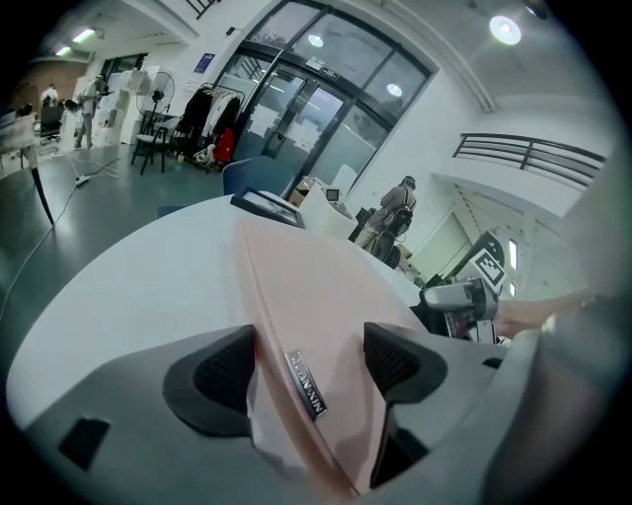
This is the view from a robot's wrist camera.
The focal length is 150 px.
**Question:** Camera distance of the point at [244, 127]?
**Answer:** roughly 220.7 cm

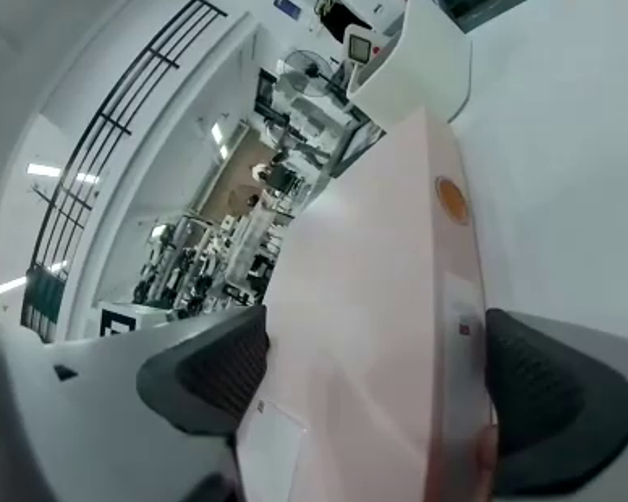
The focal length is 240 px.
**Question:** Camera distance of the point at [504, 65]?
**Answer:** roughly 13.2 cm

